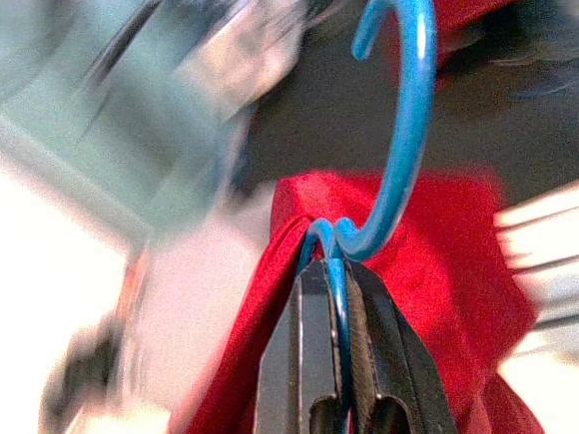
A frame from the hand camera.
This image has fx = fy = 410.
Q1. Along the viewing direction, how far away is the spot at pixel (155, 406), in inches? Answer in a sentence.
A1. Relative to the camera, the spot at pixel (155, 406) sits at a depth of 33.3 inches.

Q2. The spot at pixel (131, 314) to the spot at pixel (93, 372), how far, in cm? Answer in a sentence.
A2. In the real scene, the spot at pixel (131, 314) and the spot at pixel (93, 372) are separated by 15.6 centimeters, point to point.

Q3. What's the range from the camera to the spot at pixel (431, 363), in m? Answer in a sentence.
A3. Seen from the camera, the spot at pixel (431, 363) lies at a depth of 0.073 meters.

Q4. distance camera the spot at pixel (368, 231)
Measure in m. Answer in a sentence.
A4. Seen from the camera, the spot at pixel (368, 231) lies at a depth of 0.079 meters.

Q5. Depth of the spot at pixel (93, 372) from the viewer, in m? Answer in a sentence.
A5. Looking through the camera, the spot at pixel (93, 372) is about 0.962 meters away.

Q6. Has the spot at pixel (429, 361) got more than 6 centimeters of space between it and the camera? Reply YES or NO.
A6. YES

